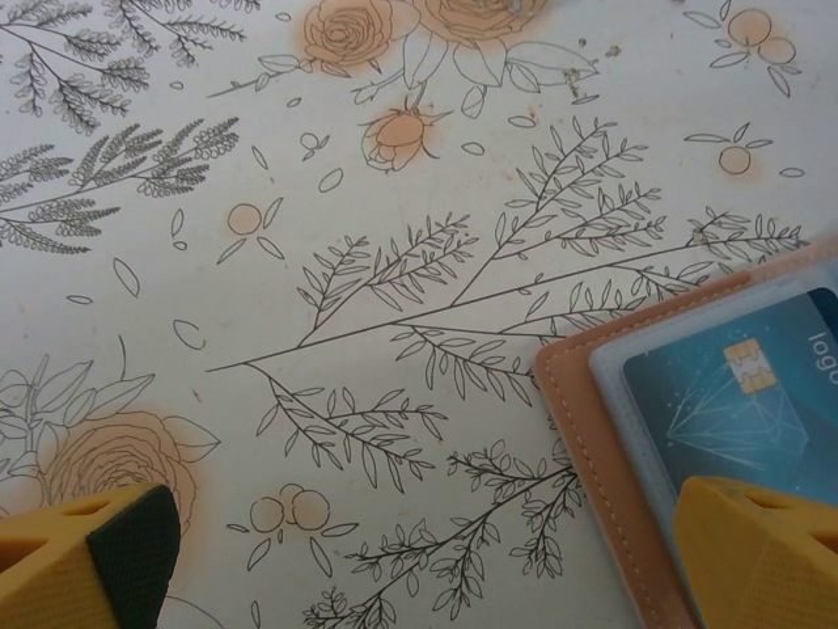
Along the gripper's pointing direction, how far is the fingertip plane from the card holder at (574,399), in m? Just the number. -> 0.034
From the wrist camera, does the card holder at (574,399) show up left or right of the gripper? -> right
